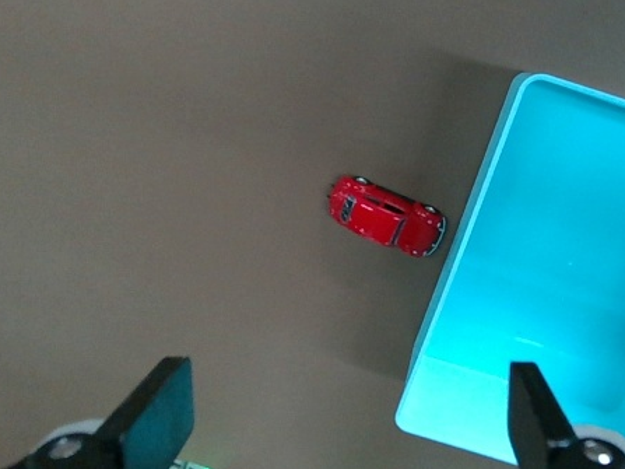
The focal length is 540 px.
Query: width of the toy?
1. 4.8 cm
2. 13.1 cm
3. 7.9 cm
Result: 1. 4.8 cm
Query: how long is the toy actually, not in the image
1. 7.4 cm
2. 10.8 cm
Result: 2. 10.8 cm
